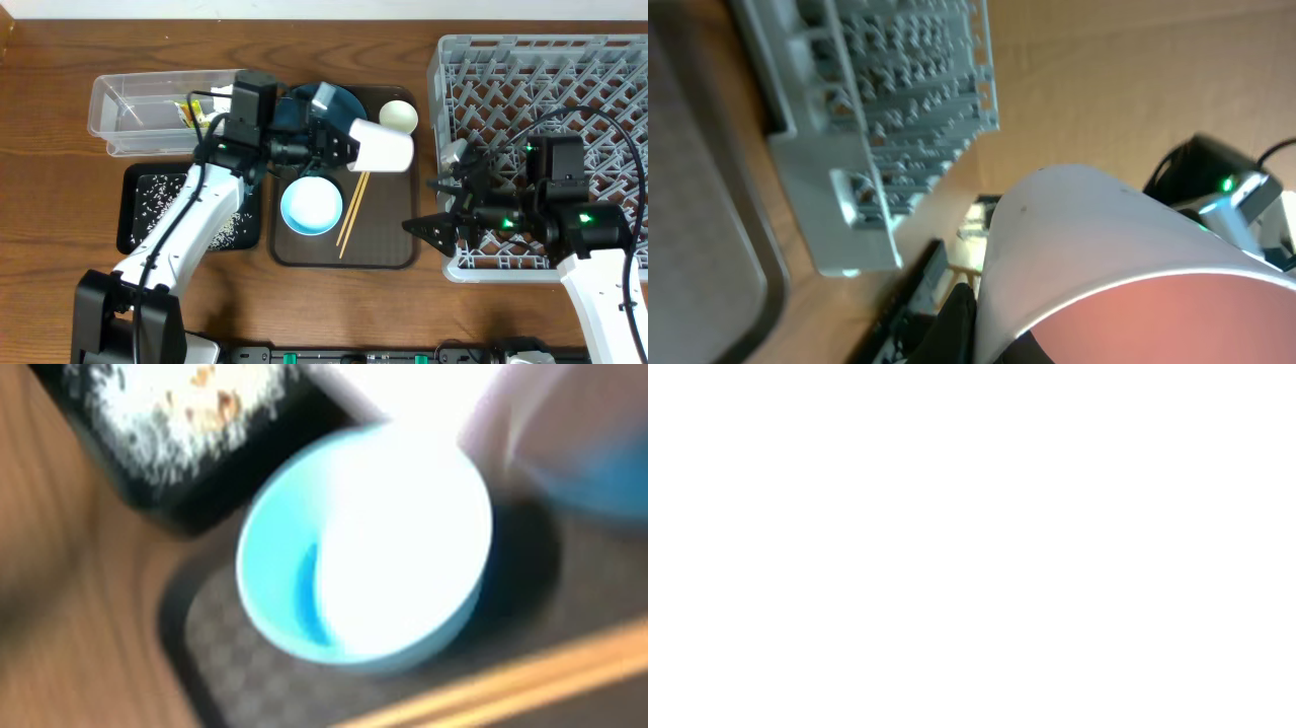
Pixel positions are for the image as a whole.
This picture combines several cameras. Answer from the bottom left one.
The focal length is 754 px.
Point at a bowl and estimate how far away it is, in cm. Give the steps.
Position in the image: (366, 550)
Endpoints: (246, 521), (487, 569)
Apparent size = sqrt((487 - 246)^2 + (569 - 521)^2) = 246 px
Real size: about 12.0 cm
Depth = focal length * real size / apparent size = 754 * 12.0 / 246 = 36.8 cm
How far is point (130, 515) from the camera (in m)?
0.48
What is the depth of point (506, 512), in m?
0.37
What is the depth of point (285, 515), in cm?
38.7
